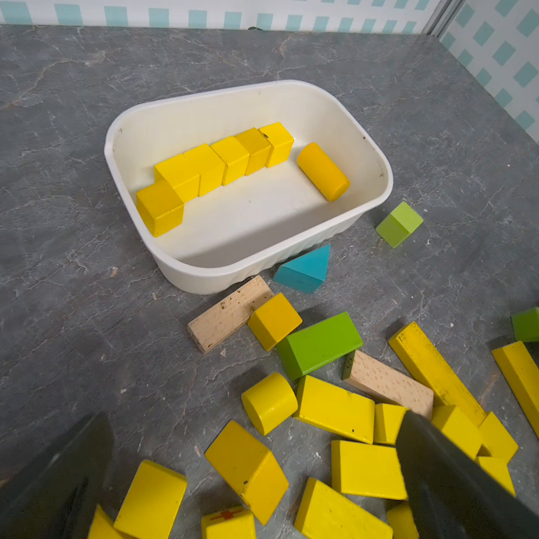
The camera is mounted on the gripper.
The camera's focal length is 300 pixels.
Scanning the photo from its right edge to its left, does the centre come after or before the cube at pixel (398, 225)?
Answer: after
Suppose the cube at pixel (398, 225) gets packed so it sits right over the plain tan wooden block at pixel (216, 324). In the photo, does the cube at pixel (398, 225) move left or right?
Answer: left
